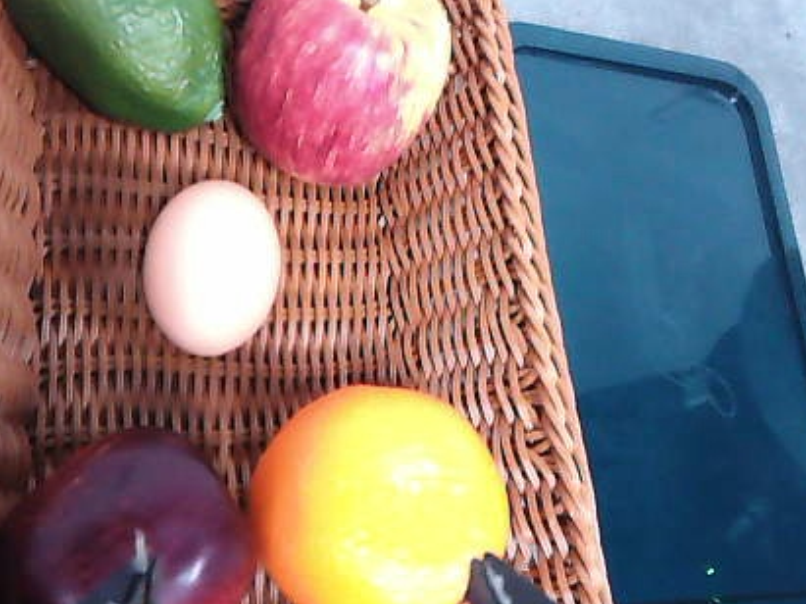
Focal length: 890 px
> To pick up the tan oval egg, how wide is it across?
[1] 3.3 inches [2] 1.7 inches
2
